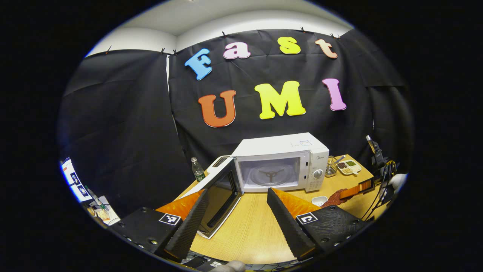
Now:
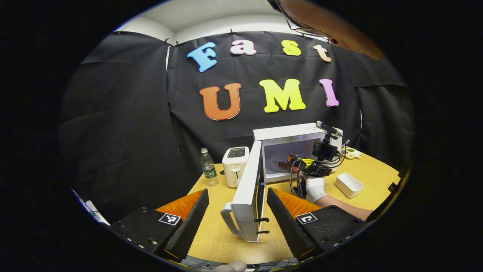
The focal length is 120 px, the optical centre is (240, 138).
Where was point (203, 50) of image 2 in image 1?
[199, 58]
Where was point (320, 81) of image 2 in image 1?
[323, 81]
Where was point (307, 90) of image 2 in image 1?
[308, 92]
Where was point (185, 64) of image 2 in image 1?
[184, 73]
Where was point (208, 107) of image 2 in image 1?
[206, 115]
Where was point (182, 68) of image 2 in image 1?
[182, 77]
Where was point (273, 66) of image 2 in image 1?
[269, 68]
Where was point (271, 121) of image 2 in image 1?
[267, 128]
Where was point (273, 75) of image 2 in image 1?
[269, 79]
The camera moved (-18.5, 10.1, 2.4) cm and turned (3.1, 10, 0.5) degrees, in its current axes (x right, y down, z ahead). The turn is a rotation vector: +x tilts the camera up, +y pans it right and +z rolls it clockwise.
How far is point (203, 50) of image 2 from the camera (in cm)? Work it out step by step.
Same point in image 1: (199, 58)
Lens distortion: too large to triangulate
Depth by eye ≈ 72.9 cm
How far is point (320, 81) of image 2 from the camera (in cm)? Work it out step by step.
Same point in image 1: (323, 81)
Lens distortion: too large to triangulate
Depth by eye ≈ 76.7 cm
